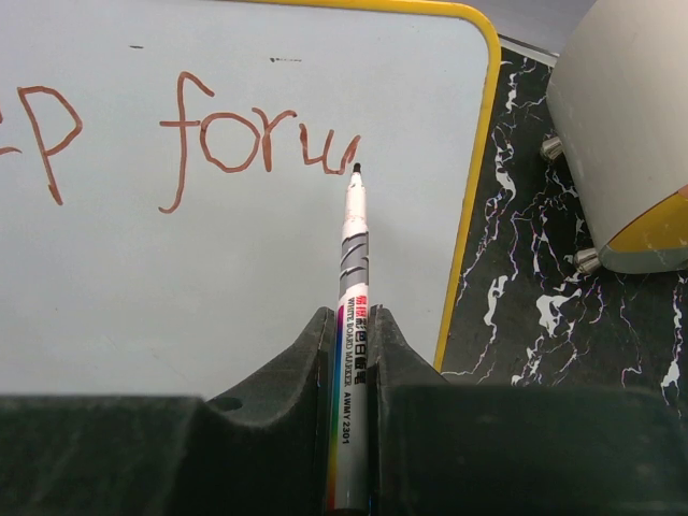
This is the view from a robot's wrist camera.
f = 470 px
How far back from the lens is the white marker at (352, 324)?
13.1 centimeters.
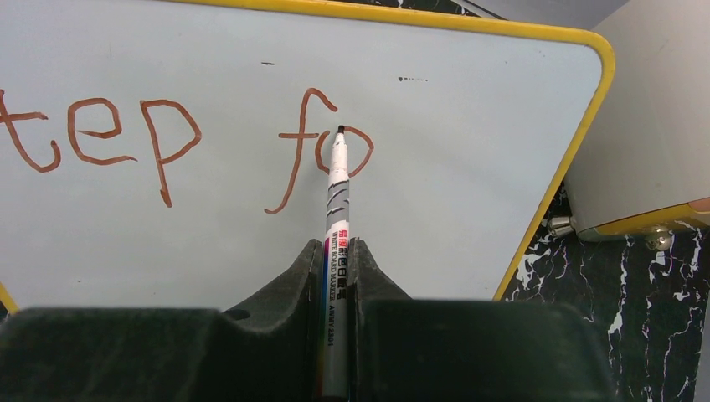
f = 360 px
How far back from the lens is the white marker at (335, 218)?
14.9 centimeters.
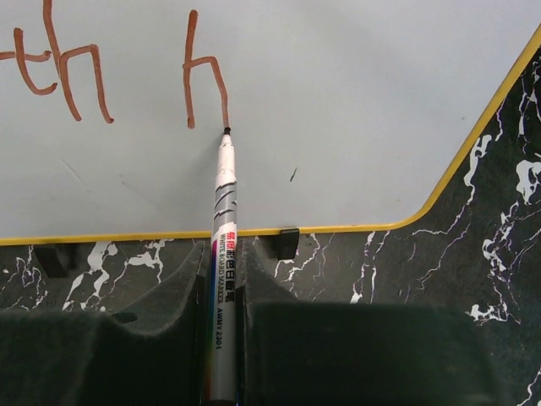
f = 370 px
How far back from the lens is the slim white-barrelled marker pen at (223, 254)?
12.3 centimeters.
